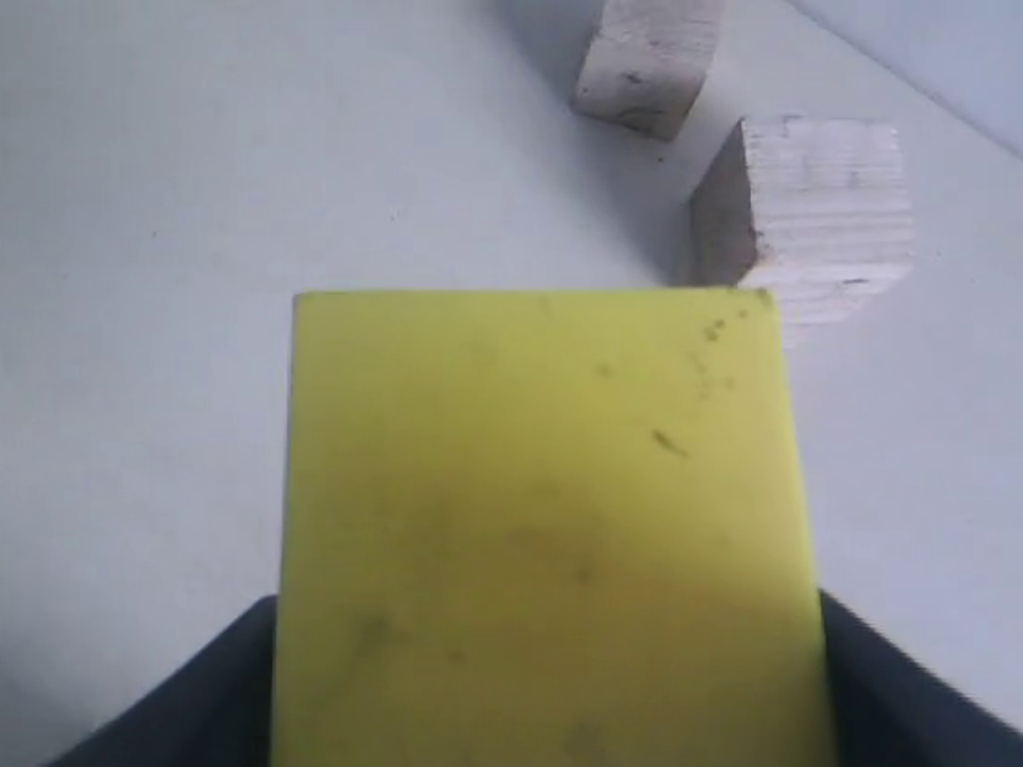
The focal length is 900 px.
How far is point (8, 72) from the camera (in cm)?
29.5
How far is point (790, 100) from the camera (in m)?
0.336
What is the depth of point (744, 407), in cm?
10.6
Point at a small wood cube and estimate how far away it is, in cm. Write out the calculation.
Pixel: (799, 206)
Endpoints: (695, 235), (913, 226)
Span in the image = √((913 - 695)² + (235 - 226)²) = 218 px
Actual span ≈ 6.8 cm
Distance = focal length × actual span / span in the image = 900 × 6.8 / 218 = 28.1 cm
